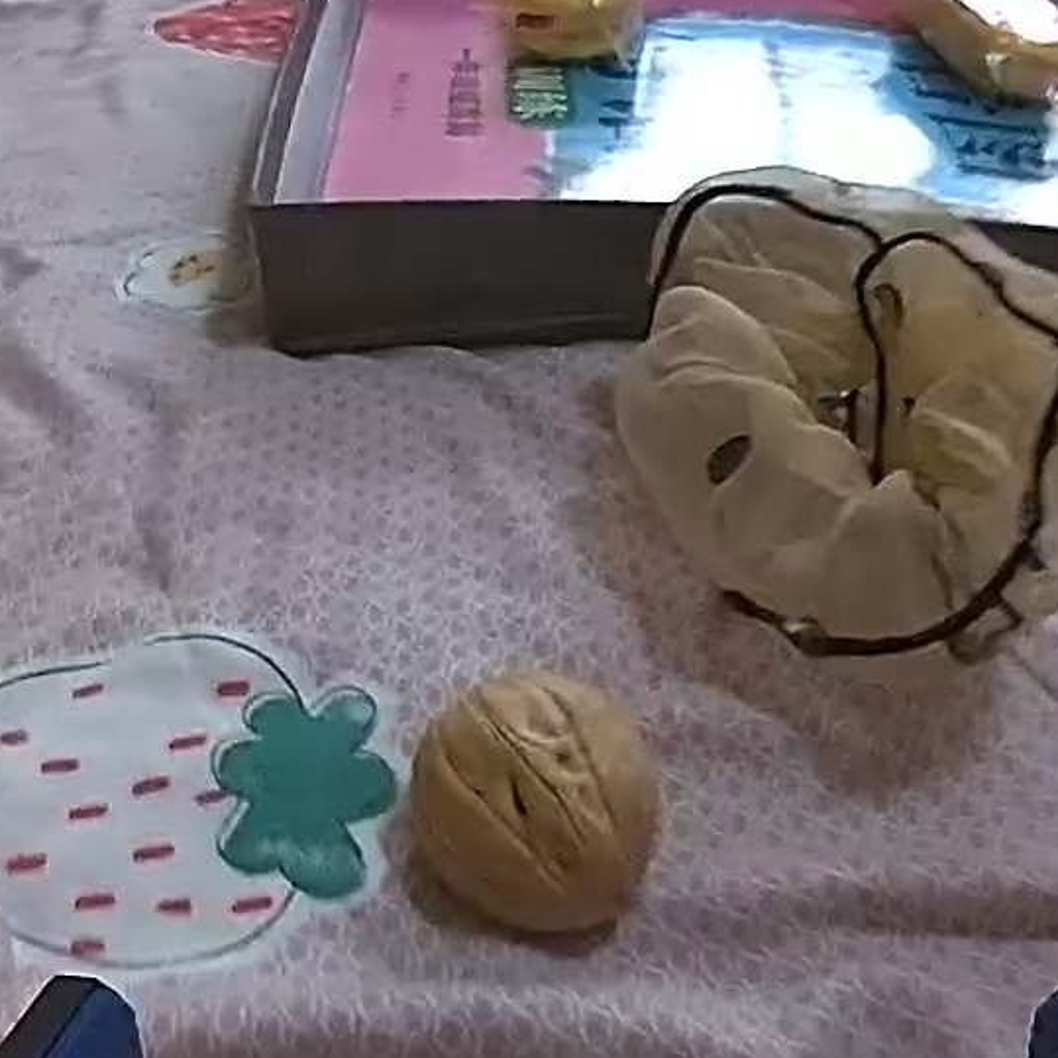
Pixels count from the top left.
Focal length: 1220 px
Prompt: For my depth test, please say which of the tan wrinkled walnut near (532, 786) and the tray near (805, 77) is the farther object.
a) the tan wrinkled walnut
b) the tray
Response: b

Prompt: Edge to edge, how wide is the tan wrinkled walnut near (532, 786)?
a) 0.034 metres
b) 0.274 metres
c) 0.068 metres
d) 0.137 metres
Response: a

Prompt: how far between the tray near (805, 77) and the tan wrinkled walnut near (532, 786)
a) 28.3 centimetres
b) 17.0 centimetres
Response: a

